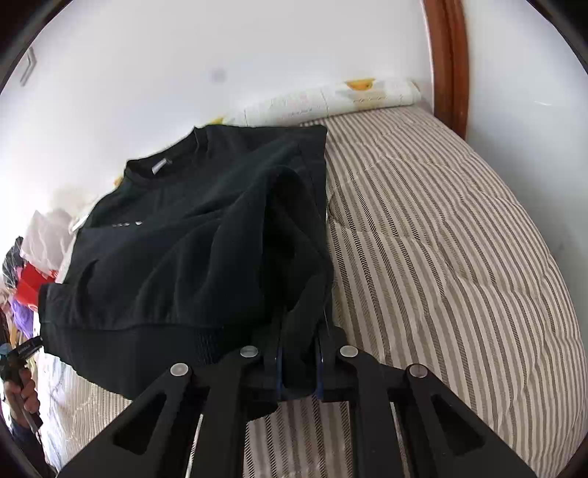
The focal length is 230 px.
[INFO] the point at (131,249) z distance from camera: 16.0 cm
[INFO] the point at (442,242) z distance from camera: 15.2 cm
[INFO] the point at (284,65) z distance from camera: 27.9 cm
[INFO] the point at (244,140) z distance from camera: 28.0 cm
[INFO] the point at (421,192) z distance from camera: 18.4 cm
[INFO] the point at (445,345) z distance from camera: 11.2 cm
